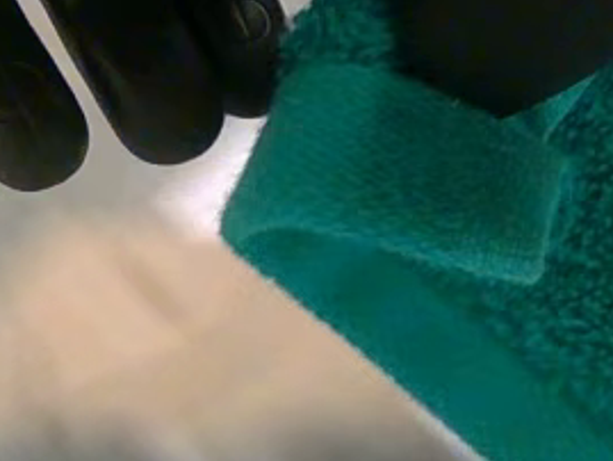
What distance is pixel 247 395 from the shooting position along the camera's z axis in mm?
361

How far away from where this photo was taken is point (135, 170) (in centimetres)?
63.8

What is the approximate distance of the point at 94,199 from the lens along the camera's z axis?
62.9cm

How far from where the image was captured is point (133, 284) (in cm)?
46.3

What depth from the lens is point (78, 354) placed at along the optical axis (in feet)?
1.38

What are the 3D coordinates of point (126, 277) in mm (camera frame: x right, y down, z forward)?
(-95, 24, 469)

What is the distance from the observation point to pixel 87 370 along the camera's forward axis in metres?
0.41

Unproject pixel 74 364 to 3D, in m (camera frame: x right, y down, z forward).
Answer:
(-0.108, 0.062, 0.416)

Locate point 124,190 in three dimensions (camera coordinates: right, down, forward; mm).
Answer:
(-131, -29, 637)

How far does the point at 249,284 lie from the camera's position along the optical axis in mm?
444

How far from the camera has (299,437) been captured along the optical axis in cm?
30.8

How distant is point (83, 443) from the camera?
346 mm
